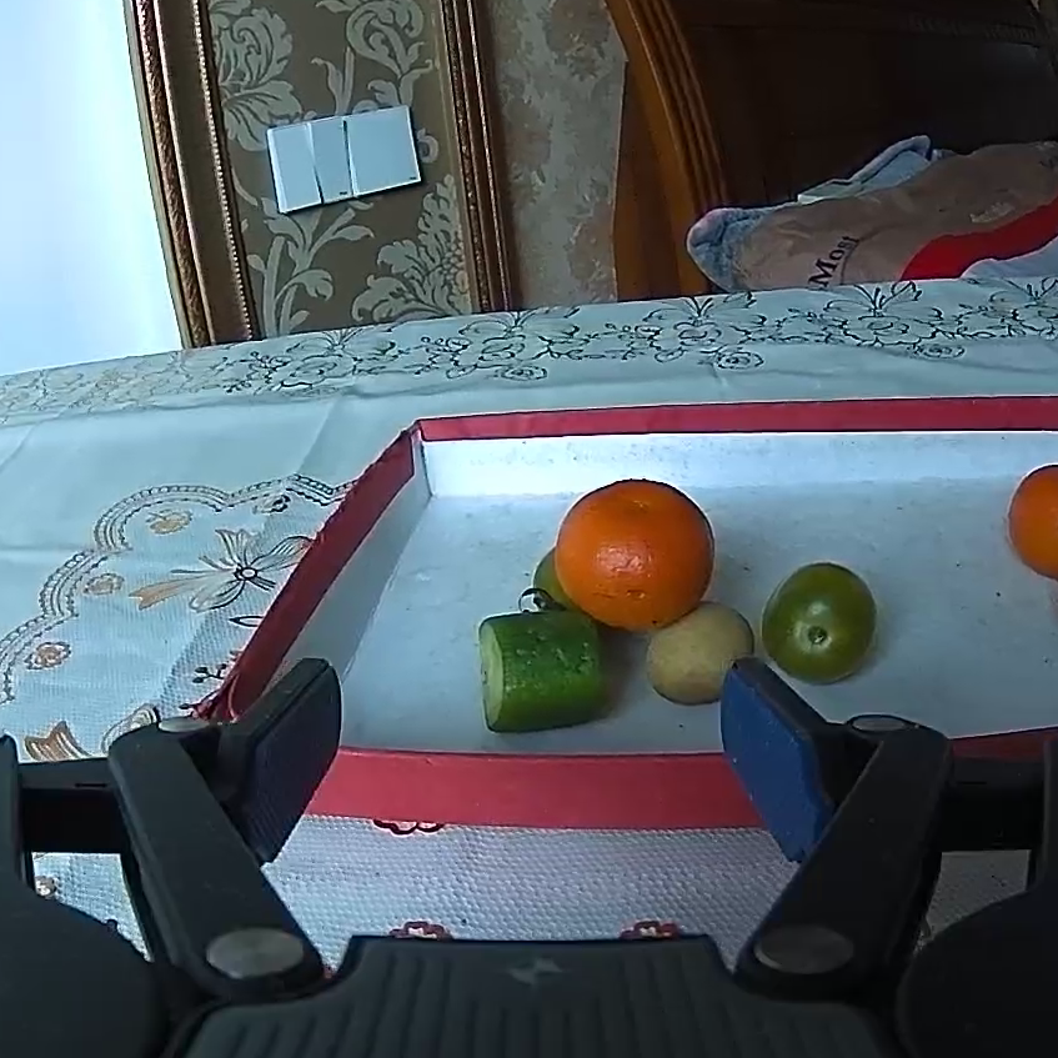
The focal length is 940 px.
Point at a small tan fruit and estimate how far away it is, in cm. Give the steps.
Position in the image: (691, 650)
Endpoints: (662, 695), (729, 608)
Apparent size = √((729 − 662)² + (695 − 608)²) = 110 px
True size ≈ 3.1 cm
Distance from the camera = focal length × true size / apparent size = 940 × 3.1 / 110 = 26.5 cm
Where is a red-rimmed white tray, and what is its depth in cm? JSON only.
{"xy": [899, 492], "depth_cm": 35.0}
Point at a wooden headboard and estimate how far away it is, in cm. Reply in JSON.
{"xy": [775, 75], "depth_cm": 131.6}
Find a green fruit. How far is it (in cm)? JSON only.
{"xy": [816, 627], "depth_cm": 24.6}
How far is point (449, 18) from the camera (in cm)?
99.4
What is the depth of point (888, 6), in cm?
157.7
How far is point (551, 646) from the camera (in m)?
0.243
